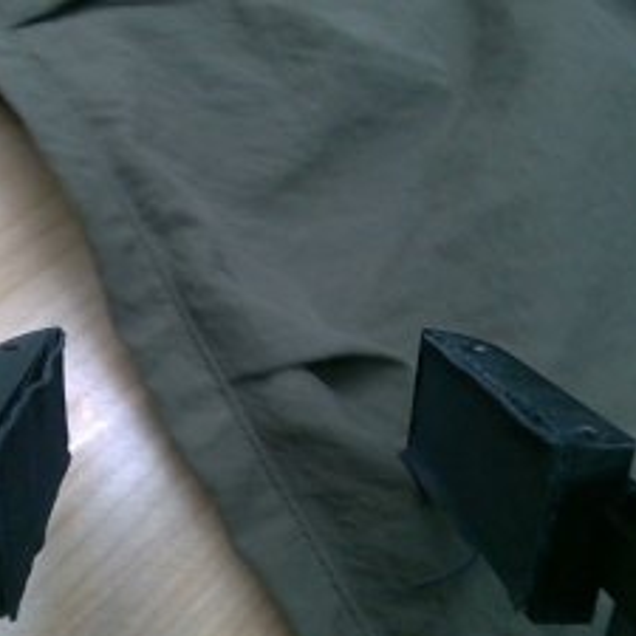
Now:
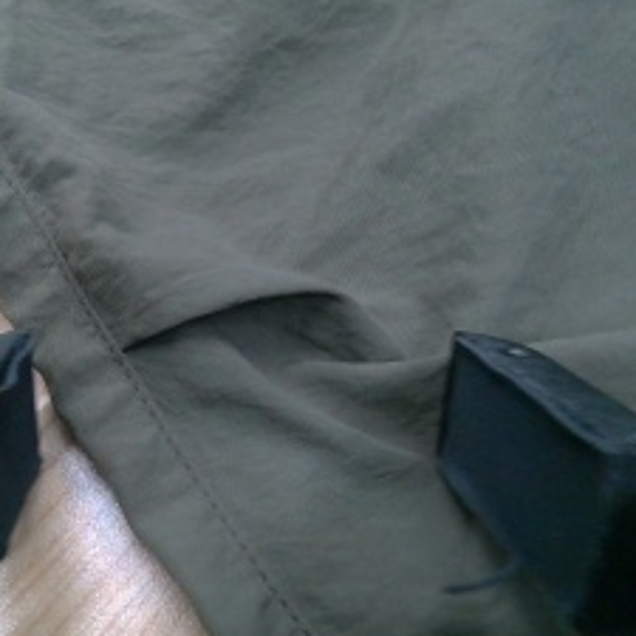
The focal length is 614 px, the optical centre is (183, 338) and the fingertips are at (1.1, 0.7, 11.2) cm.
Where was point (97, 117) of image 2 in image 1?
[198, 172]
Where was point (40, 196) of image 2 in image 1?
[161, 240]
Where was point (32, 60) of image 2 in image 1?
[150, 117]
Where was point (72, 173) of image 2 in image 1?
[193, 225]
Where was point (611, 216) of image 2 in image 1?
[629, 309]
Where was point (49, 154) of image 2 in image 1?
[173, 205]
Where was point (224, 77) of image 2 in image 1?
[307, 147]
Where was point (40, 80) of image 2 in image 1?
[156, 136]
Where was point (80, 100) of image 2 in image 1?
[184, 155]
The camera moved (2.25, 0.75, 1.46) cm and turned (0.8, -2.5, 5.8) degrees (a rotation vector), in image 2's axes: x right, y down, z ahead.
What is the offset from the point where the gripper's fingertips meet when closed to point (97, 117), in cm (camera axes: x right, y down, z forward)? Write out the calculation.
Same point in image 1: (198, 172)
Lens distortion: small
With the camera's turn undone = (198, 172) rotated by (-0.8, 2.5, -5.8) degrees = (208, 179)
Shift in x = 208 − 97 = 111 px
Pixels from centre = 208 − 183 = 25 px
Depth = (focal length × move right − pixels from centre × move ahead) ÷ shift = (614 × 2.25 − 25 × 1.46) ÷ 111 = (1381.5 − 36.5) ÷ 111 = 1345 ÷ 111 = 12.1 cm
Right of the camera = (x − centre x) × depth ÷ focal length = (97 − 183) × 12.1 ÷ 614 = -1.7 cm
Down from the camera = (y − centre y) × depth ÷ focal length = (117 − 338) × 12.1 ÷ 614 = -4.4 cm
From the fingertips = (right, down, depth) − fingertips = (-1.7, -4.4, 12.1) − (1.1, 0.7, 11.2) = (-2.8, -5.1, 0.9) cm
Between the fingers? no
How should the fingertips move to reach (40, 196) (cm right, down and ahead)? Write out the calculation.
Same point in image 1: (161, 240)
Lens distortion: small
With the camera's turn undone = (161, 240) rotated by (-0.8, 2.5, -5.8) degrees = (178, 250)
Shift in x = 178 − 40 = 138 px
Pixels from centre = 178 − 183 = -5 px
Depth = (focal length × move right − pixels from centre × move ahead) ÷ shift = (614 × 2.25 − (-5) × 1.46) ÷ 138 = (1381.5 − (-7.3)) ÷ 138 = 1388.8 ÷ 138 = 10.1 cm
Right of the camera = (x − centre x) × depth ÷ focal length = (40 − 183) × 10.1 ÷ 614 = -2.4 cm
Down from the camera = (y − centre y) × depth ÷ focal length = (196 − 338) × 10.1 ÷ 614 = -2.3 cm
From the fingertips = (right, down, depth) − fingertips = (-2.4, -2.3, 10.1) − (1.1, 0.7, 11.2) = (-3.5, -3.0, -1.1) cm
Between the fingers? no
